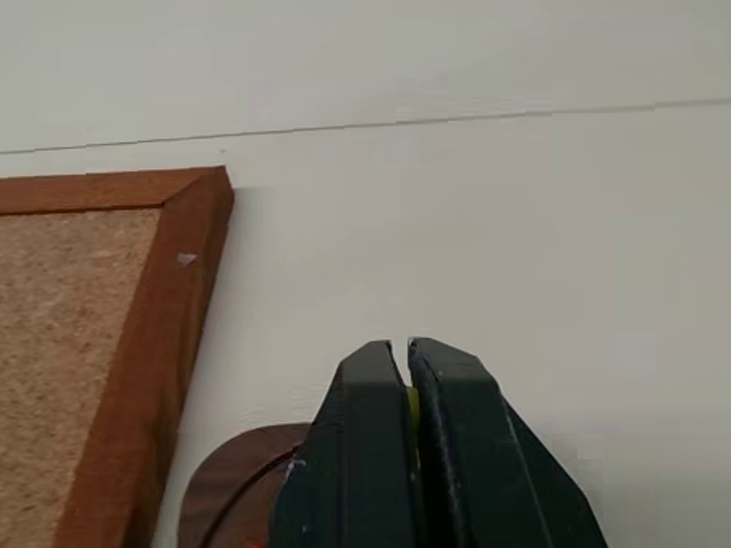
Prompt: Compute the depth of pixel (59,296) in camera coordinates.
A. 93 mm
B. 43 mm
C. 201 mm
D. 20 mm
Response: C

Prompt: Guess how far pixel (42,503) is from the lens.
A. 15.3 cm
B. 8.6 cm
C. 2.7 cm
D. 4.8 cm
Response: A

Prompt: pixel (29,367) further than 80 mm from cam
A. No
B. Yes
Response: B

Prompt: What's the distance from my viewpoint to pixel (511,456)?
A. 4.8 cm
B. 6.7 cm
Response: B

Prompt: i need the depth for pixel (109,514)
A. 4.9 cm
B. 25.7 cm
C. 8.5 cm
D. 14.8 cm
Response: D

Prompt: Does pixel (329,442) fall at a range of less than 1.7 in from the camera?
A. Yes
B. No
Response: B

